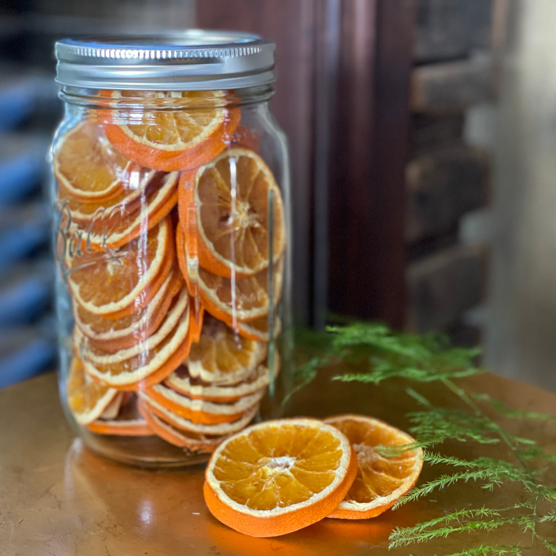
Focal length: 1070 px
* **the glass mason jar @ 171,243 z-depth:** 44.2 cm.
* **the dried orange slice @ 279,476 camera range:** 41.8 cm.
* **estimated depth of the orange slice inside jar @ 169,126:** 43.5 cm.
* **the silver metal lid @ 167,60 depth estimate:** 42.1 cm.
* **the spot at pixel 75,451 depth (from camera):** 48.0 cm.
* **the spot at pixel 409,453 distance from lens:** 44.2 cm.
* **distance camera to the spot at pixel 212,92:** 44.0 cm.
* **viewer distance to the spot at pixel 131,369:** 45.1 cm.
